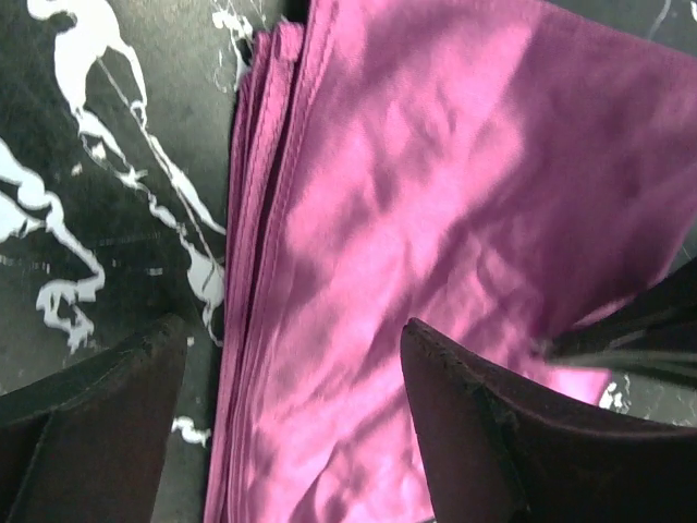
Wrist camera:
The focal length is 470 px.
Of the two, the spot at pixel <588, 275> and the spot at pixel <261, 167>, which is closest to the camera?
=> Should be the spot at pixel <261, 167>.
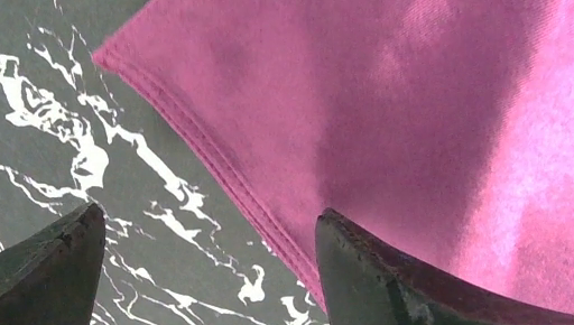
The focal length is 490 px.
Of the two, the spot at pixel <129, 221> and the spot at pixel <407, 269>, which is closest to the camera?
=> Should be the spot at pixel <407, 269>.
